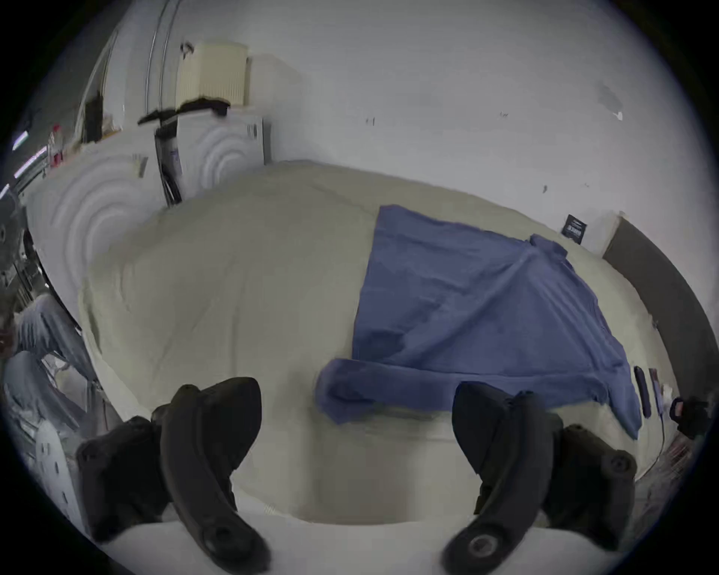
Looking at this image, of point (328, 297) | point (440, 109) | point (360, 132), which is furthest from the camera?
point (360, 132)

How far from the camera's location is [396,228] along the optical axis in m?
0.429

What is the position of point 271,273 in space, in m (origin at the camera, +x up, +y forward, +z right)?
(0.023, 0.296, -0.131)

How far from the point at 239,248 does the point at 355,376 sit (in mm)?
300

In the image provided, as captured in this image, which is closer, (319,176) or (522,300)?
(522,300)

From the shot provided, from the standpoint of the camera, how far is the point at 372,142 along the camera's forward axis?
92.8cm

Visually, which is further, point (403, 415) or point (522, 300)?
point (522, 300)

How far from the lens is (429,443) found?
0.152 meters

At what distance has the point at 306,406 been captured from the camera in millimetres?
170

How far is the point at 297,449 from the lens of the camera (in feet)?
0.463

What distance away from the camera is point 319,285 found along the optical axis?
285mm

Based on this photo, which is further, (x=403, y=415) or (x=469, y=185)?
(x=469, y=185)

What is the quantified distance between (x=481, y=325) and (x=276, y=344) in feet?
0.846

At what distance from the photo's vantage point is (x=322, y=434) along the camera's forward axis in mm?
154

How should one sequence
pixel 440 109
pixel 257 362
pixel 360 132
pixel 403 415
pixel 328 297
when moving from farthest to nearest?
pixel 360 132
pixel 440 109
pixel 328 297
pixel 257 362
pixel 403 415

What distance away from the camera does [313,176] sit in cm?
72.8

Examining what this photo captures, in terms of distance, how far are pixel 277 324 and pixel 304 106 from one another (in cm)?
125.8

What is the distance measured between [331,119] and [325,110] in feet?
0.227

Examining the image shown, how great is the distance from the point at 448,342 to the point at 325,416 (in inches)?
6.24

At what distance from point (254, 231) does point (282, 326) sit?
0.817 ft

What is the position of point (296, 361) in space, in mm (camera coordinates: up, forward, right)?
(-75, 201, -65)

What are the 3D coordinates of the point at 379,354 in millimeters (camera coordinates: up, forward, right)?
(-70, 218, 20)

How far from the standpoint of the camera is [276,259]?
0.318 meters
